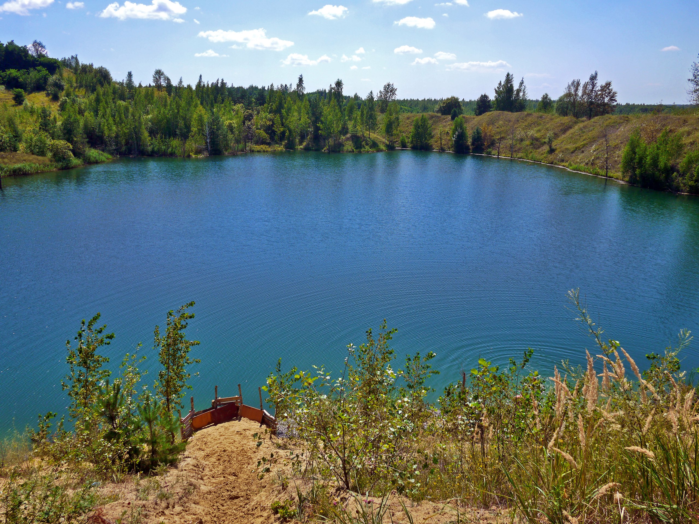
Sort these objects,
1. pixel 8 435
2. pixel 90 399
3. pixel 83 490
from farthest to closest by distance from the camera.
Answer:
pixel 8 435 > pixel 90 399 > pixel 83 490

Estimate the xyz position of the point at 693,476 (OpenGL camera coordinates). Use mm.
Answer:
(2599, -1623, -3189)

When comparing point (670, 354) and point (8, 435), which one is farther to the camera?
point (8, 435)

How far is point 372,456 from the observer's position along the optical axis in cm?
686

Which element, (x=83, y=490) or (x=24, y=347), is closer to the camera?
(x=83, y=490)

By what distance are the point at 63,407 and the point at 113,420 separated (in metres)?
7.66

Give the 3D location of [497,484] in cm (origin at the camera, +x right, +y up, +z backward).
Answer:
(196, -294, -559)

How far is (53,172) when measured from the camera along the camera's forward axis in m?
63.7

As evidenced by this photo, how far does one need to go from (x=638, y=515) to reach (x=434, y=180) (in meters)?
63.7

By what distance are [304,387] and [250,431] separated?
27.6 feet

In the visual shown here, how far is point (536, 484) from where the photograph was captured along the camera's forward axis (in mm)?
3906

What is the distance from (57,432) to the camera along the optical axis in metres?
12.8

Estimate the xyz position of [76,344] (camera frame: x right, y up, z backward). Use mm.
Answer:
(-13026, -3929, -20172)

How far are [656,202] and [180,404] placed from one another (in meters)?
55.4

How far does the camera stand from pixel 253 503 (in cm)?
865

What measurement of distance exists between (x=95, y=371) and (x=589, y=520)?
1192 centimetres

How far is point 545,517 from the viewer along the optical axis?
11.3ft

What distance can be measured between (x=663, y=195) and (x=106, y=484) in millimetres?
63773

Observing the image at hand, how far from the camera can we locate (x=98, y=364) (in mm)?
11148

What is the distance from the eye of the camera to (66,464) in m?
10.5

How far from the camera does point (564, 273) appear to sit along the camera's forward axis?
27812 mm

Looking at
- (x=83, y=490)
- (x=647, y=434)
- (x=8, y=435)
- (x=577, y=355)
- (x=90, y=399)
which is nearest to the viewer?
(x=647, y=434)
